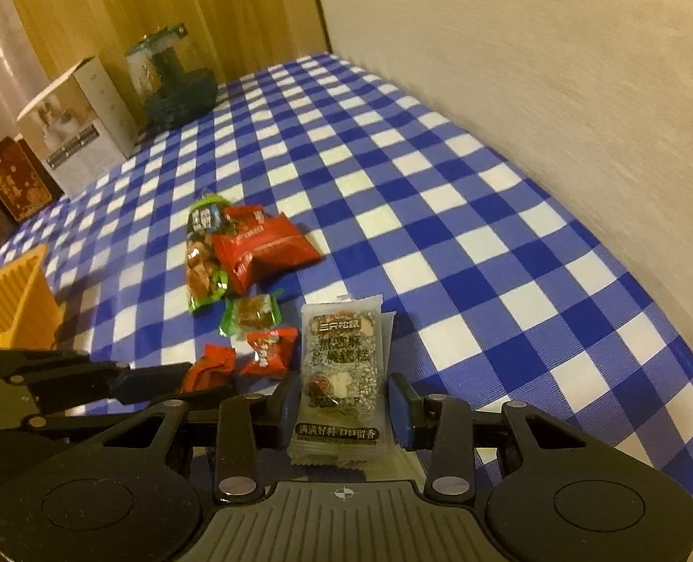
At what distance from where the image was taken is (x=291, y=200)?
0.30m

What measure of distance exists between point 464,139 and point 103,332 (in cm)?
36.4

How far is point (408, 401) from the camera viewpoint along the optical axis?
0.10 meters

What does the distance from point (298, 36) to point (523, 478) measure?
71.0cm

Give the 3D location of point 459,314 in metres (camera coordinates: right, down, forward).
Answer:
(0.065, 0.019, 0.203)

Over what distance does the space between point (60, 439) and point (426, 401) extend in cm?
12.4

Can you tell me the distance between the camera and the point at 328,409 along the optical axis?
133 mm

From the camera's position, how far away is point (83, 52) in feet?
1.34

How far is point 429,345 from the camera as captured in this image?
195 millimetres

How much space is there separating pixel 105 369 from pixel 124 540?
0.465 feet

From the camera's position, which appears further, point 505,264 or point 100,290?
point 100,290

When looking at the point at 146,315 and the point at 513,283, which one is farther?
the point at 146,315

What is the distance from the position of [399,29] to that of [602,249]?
0.33 meters

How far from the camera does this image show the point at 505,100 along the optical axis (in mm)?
252

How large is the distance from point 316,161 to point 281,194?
2.06 inches

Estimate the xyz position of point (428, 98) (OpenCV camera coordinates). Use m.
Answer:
(0.093, -0.207, 0.366)

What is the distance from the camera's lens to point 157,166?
0.42 metres

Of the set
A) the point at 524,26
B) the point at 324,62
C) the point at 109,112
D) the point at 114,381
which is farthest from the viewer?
the point at 324,62

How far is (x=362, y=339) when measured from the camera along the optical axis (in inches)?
5.86

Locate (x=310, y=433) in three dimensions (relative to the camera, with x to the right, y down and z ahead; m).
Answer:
(-0.014, 0.058, 0.129)

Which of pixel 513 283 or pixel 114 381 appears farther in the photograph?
pixel 513 283

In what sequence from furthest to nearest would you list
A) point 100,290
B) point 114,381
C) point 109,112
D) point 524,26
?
point 109,112 > point 100,290 > point 524,26 > point 114,381

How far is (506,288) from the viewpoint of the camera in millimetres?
206
